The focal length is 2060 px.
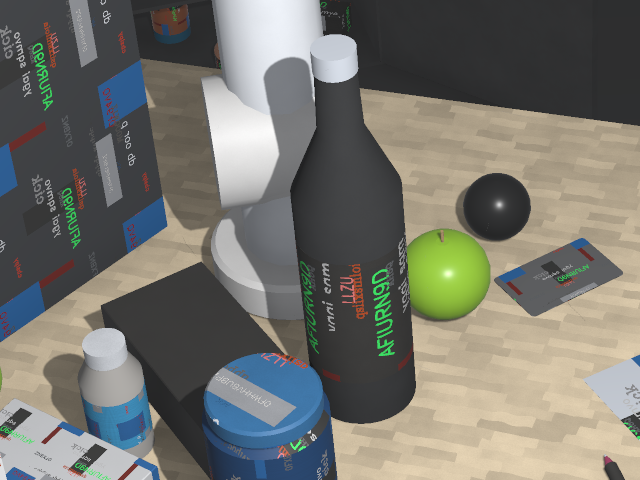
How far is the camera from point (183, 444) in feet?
4.848

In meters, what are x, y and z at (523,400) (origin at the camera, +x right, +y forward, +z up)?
(0.147, 1.488, -0.116)

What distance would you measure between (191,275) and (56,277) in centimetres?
11.9

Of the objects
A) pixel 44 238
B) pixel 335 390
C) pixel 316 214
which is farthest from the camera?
pixel 44 238

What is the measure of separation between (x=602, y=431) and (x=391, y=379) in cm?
15.3

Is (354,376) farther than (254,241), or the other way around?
(254,241)

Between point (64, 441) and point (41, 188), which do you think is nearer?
point (64, 441)

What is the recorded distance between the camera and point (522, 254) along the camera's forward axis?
5.291 ft

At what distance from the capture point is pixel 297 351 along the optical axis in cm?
154.7

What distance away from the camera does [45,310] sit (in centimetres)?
160.5

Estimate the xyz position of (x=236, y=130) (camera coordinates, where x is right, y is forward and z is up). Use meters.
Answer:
(-0.060, 1.486, 0.079)

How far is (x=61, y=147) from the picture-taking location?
1544 millimetres

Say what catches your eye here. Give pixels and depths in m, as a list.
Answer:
- ball (496,206): 1.592 m
- jar (268,421): 1.302 m

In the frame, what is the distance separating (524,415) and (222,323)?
0.750 ft

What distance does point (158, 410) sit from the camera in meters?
1.502

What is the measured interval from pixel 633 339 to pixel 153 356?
1.165 feet

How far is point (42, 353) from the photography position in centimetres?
156.8

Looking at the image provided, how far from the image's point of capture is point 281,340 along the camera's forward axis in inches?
61.34
